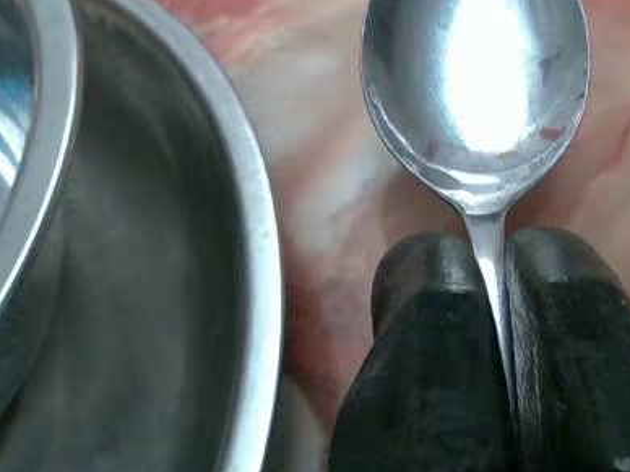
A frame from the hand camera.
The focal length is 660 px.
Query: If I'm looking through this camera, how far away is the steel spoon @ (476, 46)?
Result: Estimated at 4.8 inches.
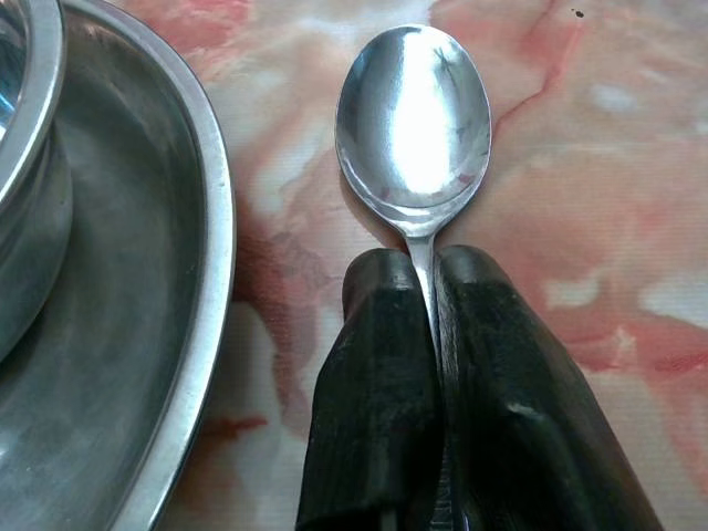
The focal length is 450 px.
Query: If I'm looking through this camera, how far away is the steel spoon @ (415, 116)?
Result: Estimated at 4.7 inches.
